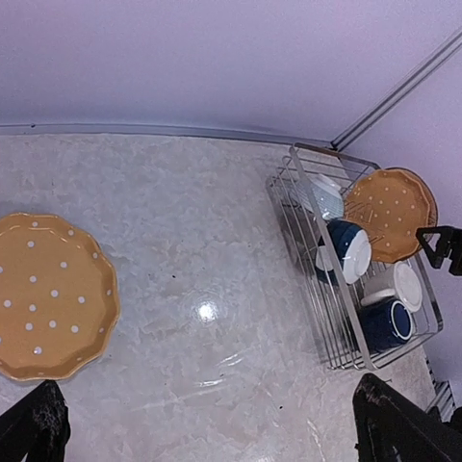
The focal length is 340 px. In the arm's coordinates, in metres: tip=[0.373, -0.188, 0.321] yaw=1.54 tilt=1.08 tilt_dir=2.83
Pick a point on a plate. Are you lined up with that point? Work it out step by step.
Plate: at (35, 302)
Where the gripper would land, going straight down: (79, 408)
Gap right in the picture ≈ -0.065 m
Gap up in the picture ≈ 0.106 m
Picture right, in the arm's axes = (cos(yaw), sin(yaw)) = (cos(1.54), sin(1.54)) = (0.031, 1.000)
Picture up, in the arm's axes = (-sin(yaw), cos(yaw)) = (-1.000, 0.031)
Move = gap right * picture right + gap up * picture up = -0.065 * (0.031, 1.000) + 0.106 * (-1.000, 0.031) = (-0.108, -0.062) m
Goal = tip + move = (0.373, -0.188) + (-0.108, -0.062) = (0.265, -0.250) m
Distance to move = sqrt((-0.108)^2 + (-0.062)^2) = 0.125 m
Lined up (within 0.02 m)? 0.125 >= 0.02, so no
